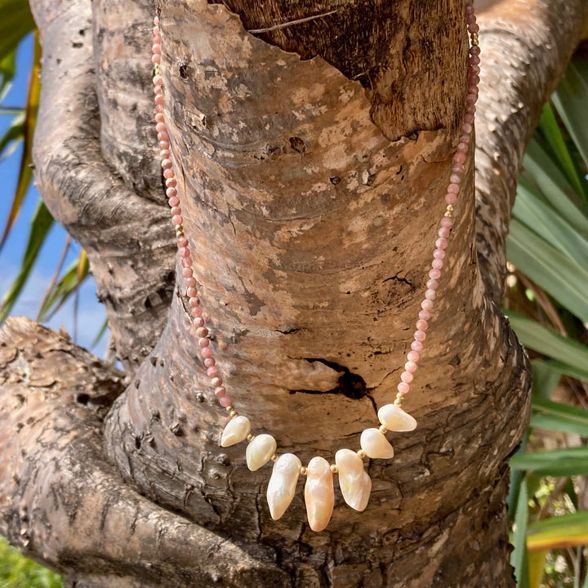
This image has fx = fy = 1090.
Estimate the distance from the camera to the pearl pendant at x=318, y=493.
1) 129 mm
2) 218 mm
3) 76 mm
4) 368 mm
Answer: 4) 368 mm
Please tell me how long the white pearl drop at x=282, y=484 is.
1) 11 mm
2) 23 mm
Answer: 2) 23 mm
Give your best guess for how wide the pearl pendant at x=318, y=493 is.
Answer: 10 mm
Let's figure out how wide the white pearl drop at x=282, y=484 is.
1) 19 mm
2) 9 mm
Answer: 2) 9 mm
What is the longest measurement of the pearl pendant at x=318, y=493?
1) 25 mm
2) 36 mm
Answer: 1) 25 mm
